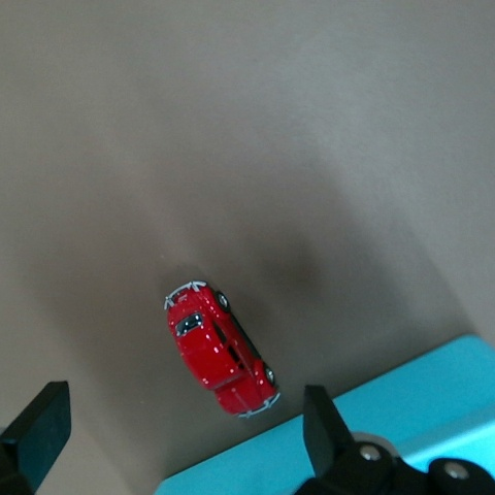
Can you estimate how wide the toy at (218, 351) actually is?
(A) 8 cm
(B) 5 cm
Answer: B
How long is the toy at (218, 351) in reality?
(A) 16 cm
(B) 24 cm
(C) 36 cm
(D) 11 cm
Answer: D
